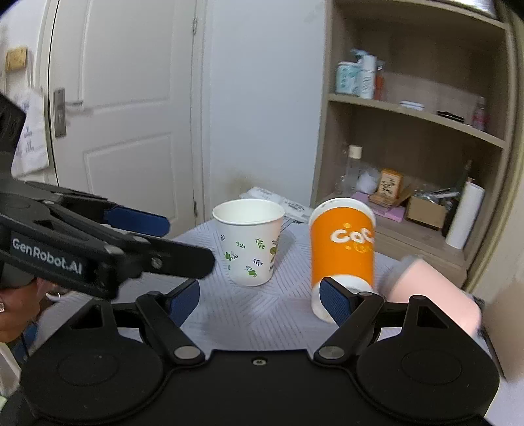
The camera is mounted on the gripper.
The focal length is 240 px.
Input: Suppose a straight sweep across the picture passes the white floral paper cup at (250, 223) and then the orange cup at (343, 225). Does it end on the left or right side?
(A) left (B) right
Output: B
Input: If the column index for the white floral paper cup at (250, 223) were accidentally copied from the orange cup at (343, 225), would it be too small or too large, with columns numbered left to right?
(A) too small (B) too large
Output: B
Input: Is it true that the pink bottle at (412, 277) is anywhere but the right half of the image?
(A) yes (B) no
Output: B
